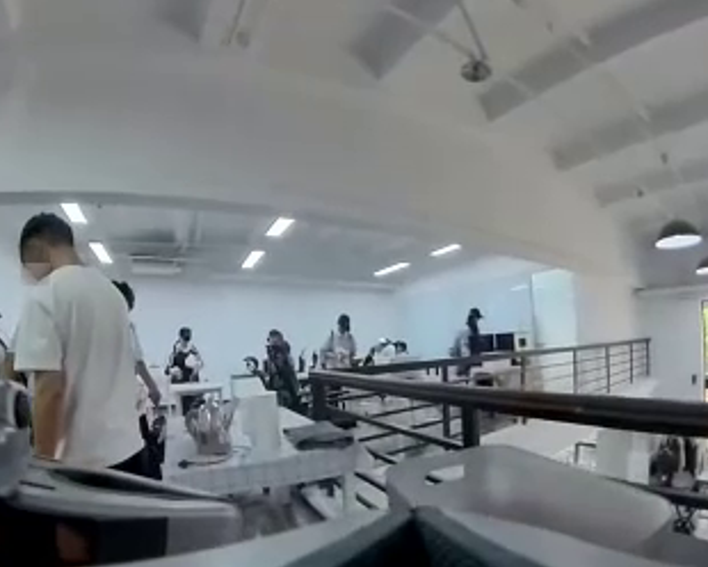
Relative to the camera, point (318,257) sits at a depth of 6.3 m.
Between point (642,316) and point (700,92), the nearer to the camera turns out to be point (700,92).
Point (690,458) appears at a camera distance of 4.3 m.
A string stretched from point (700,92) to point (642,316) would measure 4.5 m.
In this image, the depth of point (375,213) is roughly 2.8 m.
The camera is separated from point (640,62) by 2.4 m.
